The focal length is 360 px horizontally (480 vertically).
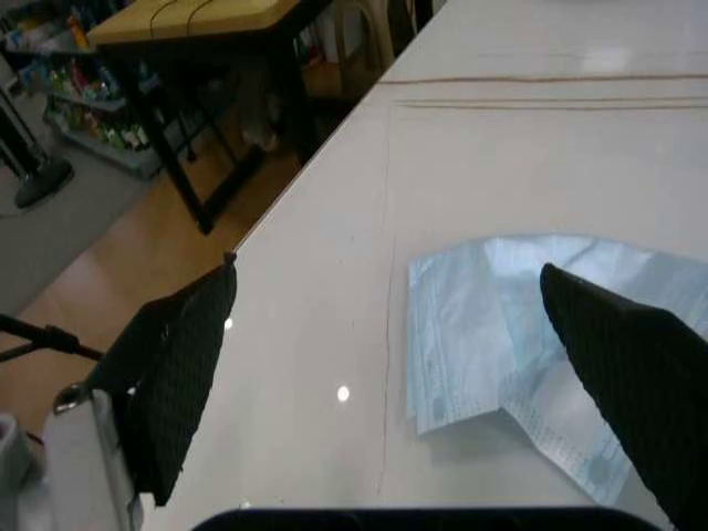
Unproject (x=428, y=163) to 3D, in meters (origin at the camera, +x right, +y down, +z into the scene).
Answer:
(0.059, -0.060, 0.275)

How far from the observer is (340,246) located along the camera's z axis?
254mm

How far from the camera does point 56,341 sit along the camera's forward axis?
803 mm

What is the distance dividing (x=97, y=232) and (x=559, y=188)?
2.455 m

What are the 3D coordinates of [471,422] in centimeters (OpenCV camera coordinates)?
(5.6, 5.4, 16.6)

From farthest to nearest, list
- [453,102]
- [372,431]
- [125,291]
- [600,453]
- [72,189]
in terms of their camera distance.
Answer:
[72,189] > [125,291] > [453,102] > [372,431] > [600,453]

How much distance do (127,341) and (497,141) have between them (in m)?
0.259

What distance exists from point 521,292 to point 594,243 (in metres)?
0.047

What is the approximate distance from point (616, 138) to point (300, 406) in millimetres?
239

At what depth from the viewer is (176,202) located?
1.981 metres

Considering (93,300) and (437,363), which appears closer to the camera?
(437,363)

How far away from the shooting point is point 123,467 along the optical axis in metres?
0.066

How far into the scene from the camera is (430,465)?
16.2cm

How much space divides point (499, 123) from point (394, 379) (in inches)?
7.14

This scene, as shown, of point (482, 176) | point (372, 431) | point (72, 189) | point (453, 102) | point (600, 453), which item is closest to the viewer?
point (600, 453)

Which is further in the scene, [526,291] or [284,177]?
[284,177]

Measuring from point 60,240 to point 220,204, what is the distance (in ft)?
4.020

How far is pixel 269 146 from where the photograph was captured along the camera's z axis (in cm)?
186.1

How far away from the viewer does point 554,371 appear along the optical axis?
16.6cm

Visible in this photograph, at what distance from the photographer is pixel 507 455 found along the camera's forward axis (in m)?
0.155

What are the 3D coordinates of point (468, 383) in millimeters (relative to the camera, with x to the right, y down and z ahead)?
(53, 39, 162)

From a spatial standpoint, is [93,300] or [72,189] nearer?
[93,300]

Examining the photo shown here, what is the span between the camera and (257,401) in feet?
0.677
